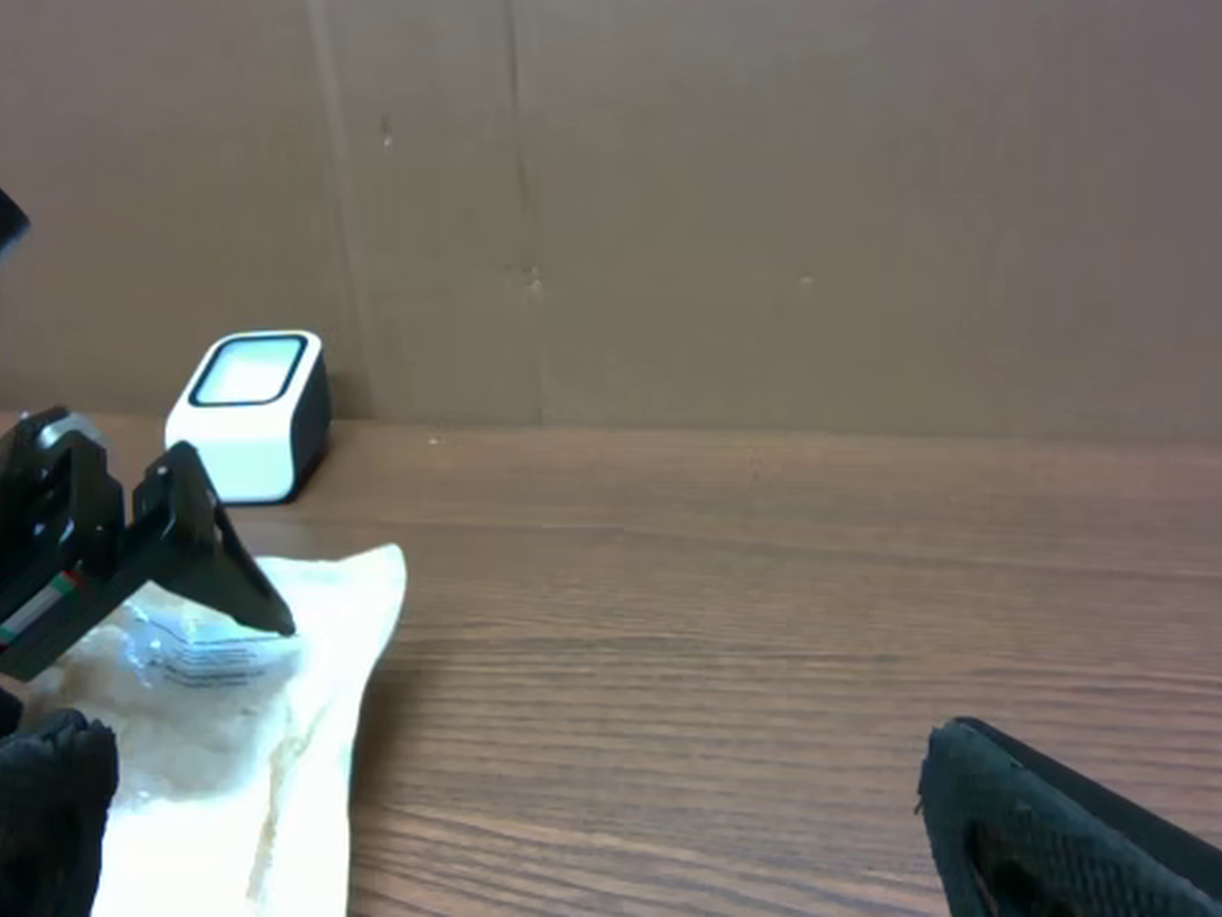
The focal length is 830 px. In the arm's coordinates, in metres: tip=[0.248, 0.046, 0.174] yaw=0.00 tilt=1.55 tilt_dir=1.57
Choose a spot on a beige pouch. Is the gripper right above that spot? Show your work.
Beige pouch: at (227, 701)
Going straight down, the gripper lands: below the image
Error right in the image ~ -0.130 m
Error up in the image ~ 0.173 m
Image right, in the arm's axes = (cos(yaw), sin(yaw)) = (cos(0.00), sin(0.00)) = (1.000, 0.000)
Image up, in the arm's axes = (-sin(yaw), cos(yaw)) = (0.000, 1.000)
Move = error right * image right + error up * image up = -0.130 * (1.000, 0.000) + 0.173 * (0.000, 1.000) = (-0.130, 0.173) m
New position = tip + move = (0.248, 0.046) + (-0.130, 0.173) = (0.118, 0.219) m
Length of the move = sqrt((-0.130)**2 + 0.173**2) = 0.216 m
Lined up (within 0.02 m)? 0.216 >= 0.02, so no
